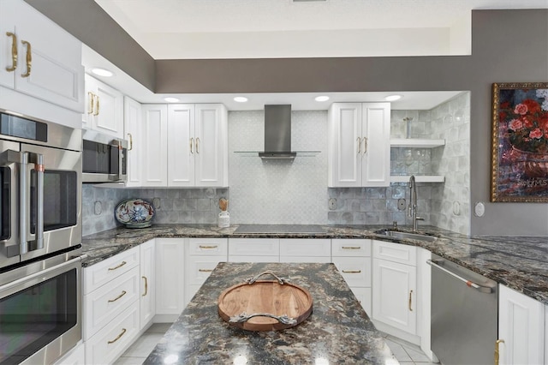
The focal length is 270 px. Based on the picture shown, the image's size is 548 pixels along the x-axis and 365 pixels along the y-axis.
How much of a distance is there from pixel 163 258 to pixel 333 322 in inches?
85.1

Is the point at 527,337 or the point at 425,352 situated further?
the point at 425,352

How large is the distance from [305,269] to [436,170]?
2.32 m

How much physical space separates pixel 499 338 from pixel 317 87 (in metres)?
2.22

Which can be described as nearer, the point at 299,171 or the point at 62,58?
the point at 62,58

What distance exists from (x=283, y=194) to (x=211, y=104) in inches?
51.5

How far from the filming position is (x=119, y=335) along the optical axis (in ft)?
6.66

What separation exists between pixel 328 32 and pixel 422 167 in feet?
6.05

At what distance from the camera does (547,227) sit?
2.35 metres

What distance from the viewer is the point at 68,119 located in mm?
1498

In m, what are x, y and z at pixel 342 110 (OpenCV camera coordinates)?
(0.72, -0.76, 2.82)

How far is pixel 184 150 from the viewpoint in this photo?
9.45 ft

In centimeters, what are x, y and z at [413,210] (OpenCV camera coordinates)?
(142, 28, 271)

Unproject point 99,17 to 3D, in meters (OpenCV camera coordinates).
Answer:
(-1.19, -1.12, 1.82)

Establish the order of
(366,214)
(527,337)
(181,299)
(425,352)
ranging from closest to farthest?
(527,337) → (425,352) → (181,299) → (366,214)

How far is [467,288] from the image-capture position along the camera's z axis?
5.58ft

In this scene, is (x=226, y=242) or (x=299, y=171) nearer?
(x=226, y=242)

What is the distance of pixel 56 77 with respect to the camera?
1.41 m

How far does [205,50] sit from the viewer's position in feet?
9.57

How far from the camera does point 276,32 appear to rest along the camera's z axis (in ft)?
9.45

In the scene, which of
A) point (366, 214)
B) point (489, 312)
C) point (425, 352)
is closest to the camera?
point (489, 312)

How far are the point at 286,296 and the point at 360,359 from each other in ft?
1.31

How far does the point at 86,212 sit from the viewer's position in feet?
8.05
